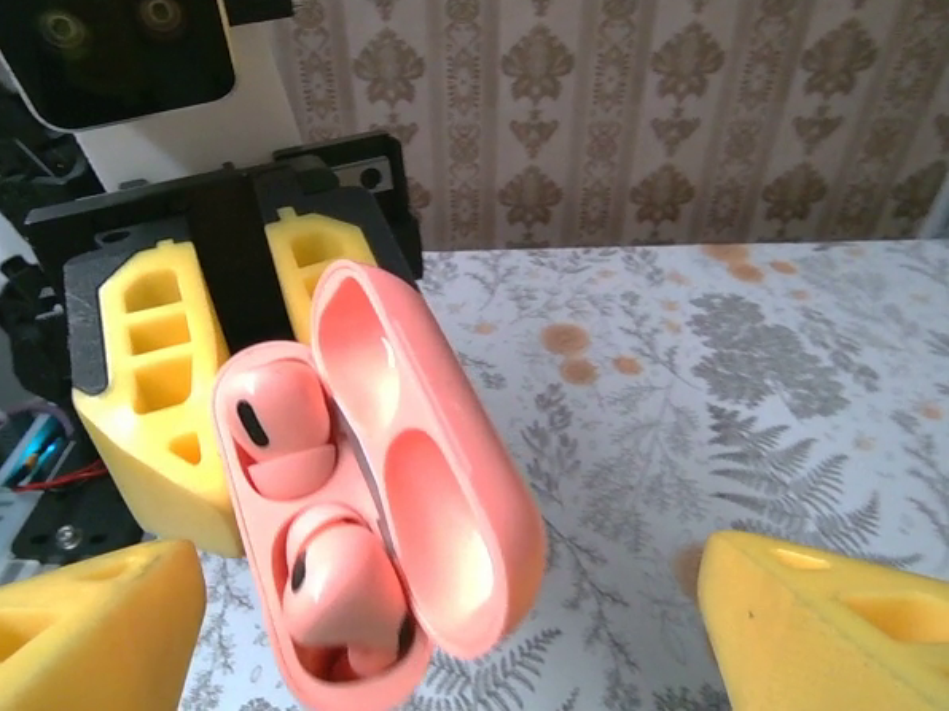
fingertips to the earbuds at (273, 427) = 34 millimeters.
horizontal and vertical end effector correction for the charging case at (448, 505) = 1 millimeter to the left and 15 millimeters up.
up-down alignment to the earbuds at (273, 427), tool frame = Go 20 millimeters up.
